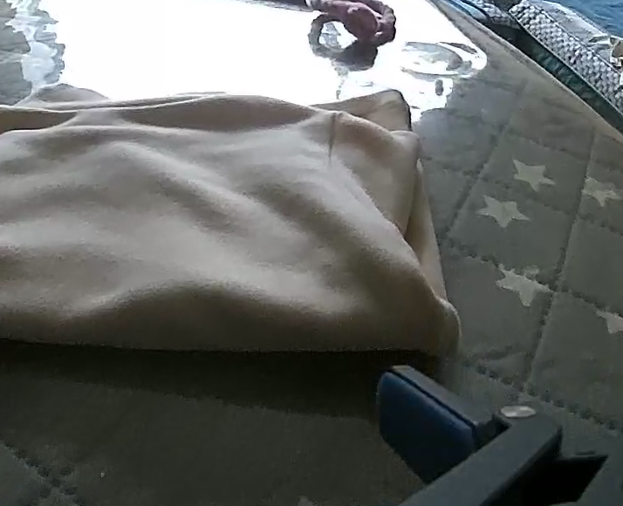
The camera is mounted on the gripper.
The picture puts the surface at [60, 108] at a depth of 0.295 metres.
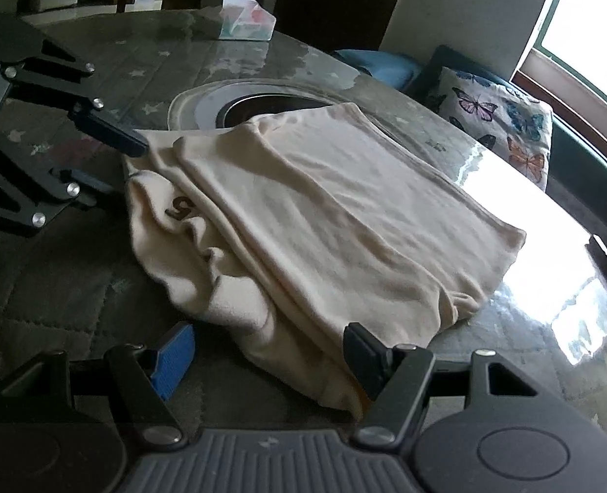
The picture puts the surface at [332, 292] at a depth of 0.210 metres.
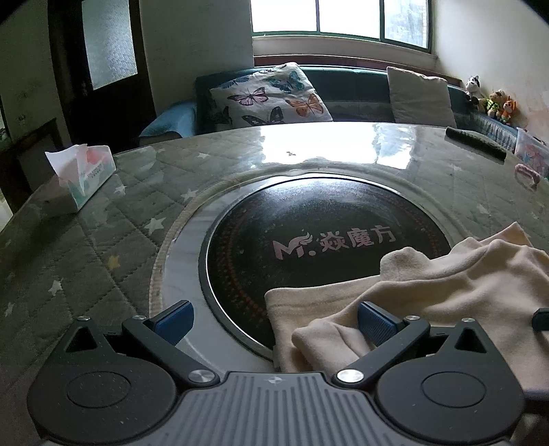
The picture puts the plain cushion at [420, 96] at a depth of 1.436 metres.
